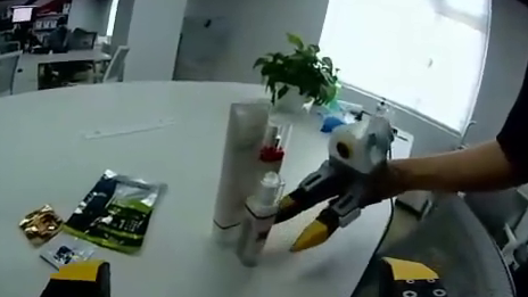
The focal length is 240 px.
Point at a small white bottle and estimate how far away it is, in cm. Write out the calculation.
Pixel: (262, 203)
Opposite edges: (244, 214), (273, 222)
Apparent size = sqrt((273 - 244)**2 + (222 - 214)**2) = 30 px
Actual size ~ 3.3 cm
Depth = focal length * actual size / apparent size = 240 * 3.3 / 30 = 26.4 cm
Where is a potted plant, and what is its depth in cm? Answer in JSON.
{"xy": [298, 77], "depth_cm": 99.9}
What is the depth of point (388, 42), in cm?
191.0
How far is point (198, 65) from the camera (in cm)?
356.1
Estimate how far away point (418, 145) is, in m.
1.890
